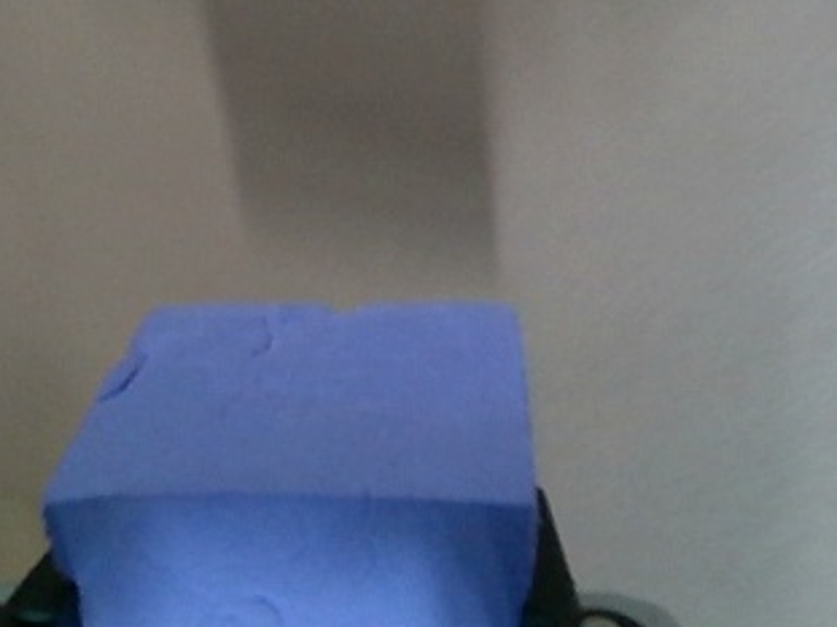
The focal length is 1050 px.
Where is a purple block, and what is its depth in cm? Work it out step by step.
Pixel: (289, 512)
Edges: (57, 557), (531, 557)
Size in pixels = 531 - 57 = 474 px
Real size ≈ 5.7 cm
Depth = focal length × real size / size in pixels = 1050 × 5.7 / 474 = 12.6 cm
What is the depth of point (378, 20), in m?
0.23
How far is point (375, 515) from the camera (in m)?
0.12
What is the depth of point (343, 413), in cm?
13.3
